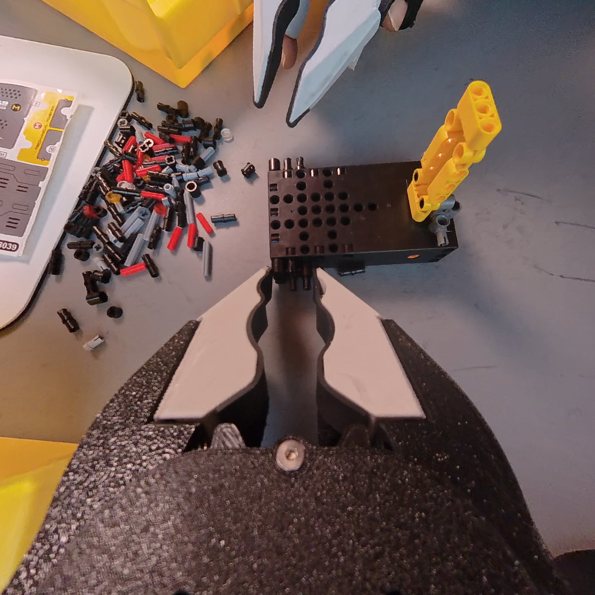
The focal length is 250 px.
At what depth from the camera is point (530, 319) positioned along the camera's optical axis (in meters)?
0.153

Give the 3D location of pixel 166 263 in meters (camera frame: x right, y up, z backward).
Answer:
(-0.087, 0.023, -0.166)

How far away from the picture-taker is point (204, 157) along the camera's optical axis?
0.177 metres

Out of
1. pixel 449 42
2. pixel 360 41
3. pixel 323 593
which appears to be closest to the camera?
pixel 323 593

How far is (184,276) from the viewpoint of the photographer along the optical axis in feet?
0.538

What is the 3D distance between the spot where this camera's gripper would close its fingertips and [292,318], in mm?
28

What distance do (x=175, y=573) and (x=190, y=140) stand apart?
8.60 inches

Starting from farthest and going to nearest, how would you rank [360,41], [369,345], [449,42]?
[449,42] → [360,41] → [369,345]

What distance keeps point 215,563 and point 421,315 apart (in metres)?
0.150

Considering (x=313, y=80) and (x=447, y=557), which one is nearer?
(x=447, y=557)

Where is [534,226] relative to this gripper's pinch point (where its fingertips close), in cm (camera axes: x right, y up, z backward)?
(15.6, 3.2, -1.2)

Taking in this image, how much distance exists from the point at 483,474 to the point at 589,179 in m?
0.231

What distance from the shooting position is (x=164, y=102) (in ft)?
0.635

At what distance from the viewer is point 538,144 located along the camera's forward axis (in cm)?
17.7

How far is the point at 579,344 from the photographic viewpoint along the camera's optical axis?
0.148 metres

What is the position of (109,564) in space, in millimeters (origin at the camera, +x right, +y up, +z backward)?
(-29, -41, -39)

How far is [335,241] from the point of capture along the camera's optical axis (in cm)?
14.1

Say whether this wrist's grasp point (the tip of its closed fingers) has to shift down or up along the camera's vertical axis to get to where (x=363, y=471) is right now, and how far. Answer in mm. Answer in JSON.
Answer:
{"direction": "down", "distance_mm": 49}

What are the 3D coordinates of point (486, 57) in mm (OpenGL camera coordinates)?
(147, 187, -194)

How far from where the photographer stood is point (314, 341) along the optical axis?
154mm

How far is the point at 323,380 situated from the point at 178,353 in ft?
0.155

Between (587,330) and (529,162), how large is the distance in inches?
4.63

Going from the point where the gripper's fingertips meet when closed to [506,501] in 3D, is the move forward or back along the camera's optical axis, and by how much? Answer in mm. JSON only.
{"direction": "back", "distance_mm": 104}

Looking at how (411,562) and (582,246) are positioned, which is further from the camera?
(582,246)

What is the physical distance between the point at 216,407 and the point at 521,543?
6.6cm

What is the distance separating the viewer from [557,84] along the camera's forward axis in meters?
0.187

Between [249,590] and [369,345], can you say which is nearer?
[249,590]
